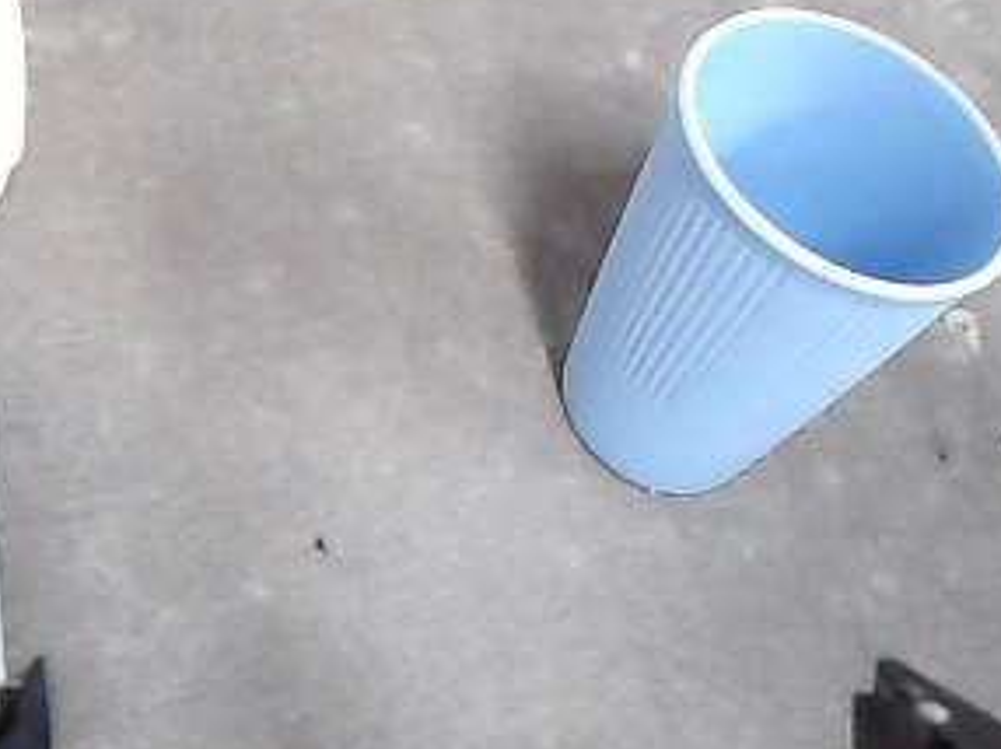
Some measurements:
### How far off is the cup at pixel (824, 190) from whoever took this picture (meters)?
Maybe 0.40 meters.

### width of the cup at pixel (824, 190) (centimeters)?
The cup at pixel (824, 190): about 7 centimeters.

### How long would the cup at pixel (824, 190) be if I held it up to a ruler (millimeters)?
Somewhere around 117 millimeters.

